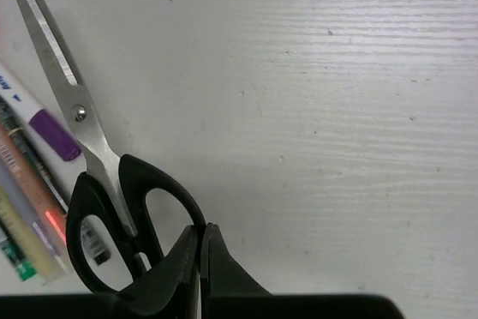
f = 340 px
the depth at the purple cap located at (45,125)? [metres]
It's about 0.188 m away.
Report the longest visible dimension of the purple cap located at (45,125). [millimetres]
Roughly 32 mm at its longest.
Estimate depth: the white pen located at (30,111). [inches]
Roughly 7.4 in.
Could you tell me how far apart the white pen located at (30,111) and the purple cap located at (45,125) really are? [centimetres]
Looks like 1.2 cm.
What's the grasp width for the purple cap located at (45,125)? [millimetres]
12 mm wide.
